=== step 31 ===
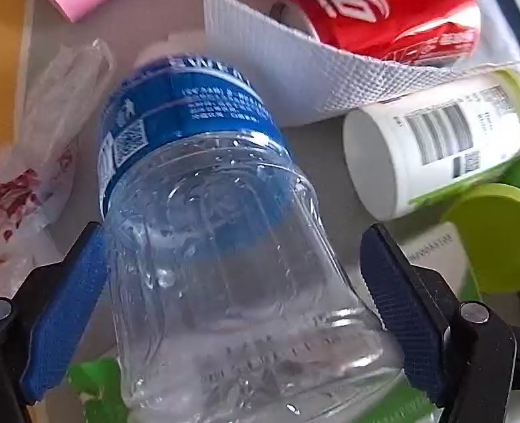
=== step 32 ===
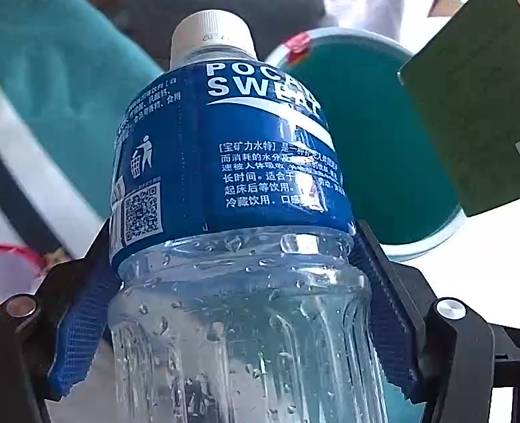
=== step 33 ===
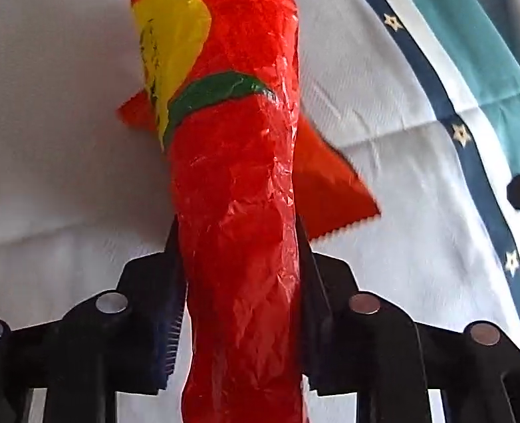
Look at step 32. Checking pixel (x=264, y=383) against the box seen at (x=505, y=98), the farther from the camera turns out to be the box seen at (x=505, y=98).
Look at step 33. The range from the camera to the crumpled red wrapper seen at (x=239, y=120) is 0.104 metres.
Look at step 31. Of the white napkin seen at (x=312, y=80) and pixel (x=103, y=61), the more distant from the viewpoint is pixel (x=103, y=61).
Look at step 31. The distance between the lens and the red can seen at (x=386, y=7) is 0.147 metres.
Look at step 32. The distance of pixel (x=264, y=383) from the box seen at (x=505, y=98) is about 0.157 metres.
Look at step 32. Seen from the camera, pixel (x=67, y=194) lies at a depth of 0.229 metres.
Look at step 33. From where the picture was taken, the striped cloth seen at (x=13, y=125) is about 0.163 metres away.
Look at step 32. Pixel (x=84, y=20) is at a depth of 0.267 metres.
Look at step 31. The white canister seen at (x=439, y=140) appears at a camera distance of 0.146 metres.
